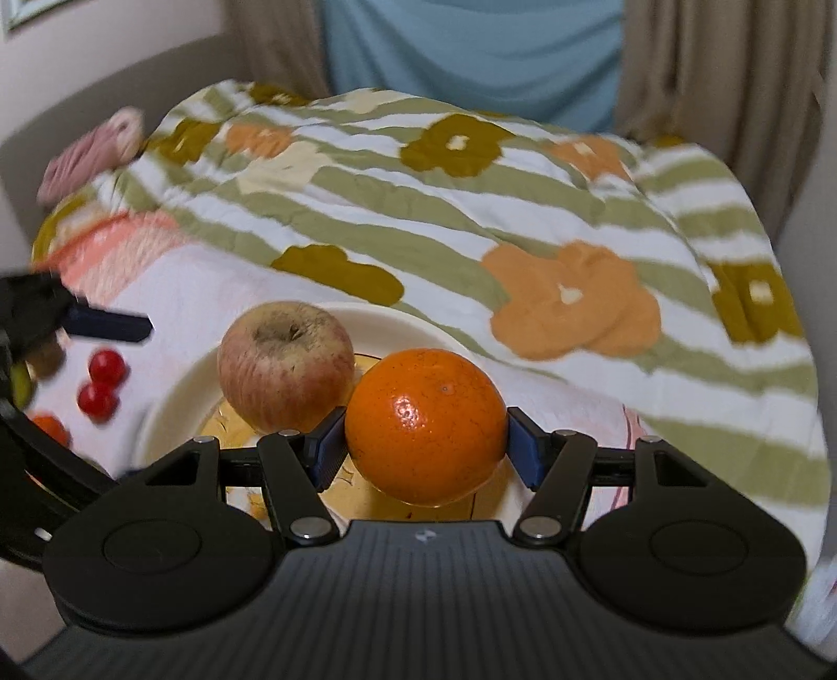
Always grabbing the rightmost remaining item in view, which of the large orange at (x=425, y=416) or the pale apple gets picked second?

the pale apple

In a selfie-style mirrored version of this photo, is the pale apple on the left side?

no

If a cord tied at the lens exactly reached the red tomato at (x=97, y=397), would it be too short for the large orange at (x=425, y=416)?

no

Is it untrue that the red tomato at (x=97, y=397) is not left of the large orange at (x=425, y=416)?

yes

